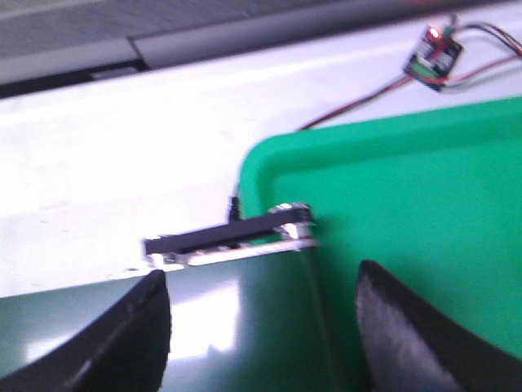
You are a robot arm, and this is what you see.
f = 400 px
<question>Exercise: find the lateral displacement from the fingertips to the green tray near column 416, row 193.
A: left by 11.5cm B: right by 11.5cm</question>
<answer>B: right by 11.5cm</answer>
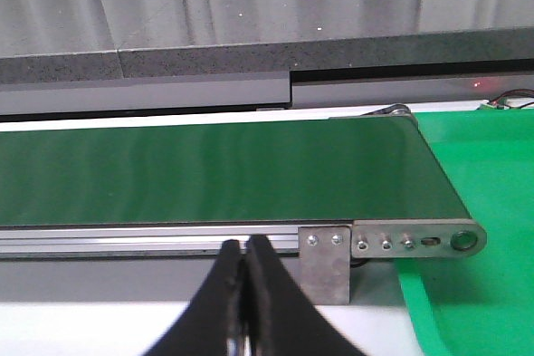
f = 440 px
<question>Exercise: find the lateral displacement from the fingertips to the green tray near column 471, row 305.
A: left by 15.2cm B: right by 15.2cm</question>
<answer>B: right by 15.2cm</answer>
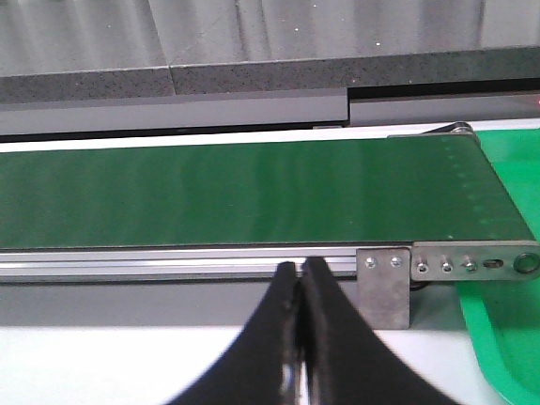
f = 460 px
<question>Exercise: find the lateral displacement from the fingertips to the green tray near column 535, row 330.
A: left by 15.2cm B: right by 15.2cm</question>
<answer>B: right by 15.2cm</answer>
